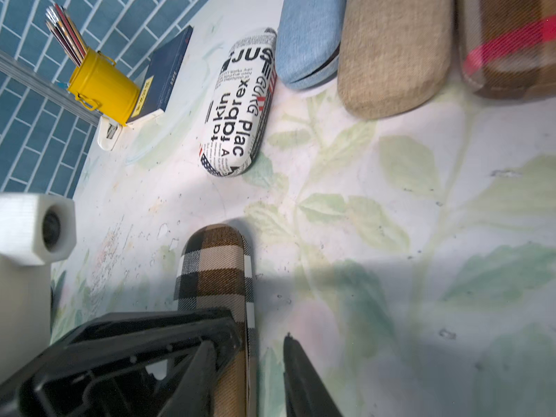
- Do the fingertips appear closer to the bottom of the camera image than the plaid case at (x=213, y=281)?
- Yes.
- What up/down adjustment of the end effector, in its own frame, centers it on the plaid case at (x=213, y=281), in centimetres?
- Go 2.8cm down.
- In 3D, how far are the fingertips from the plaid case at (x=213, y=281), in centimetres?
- That's about 7.7cm.
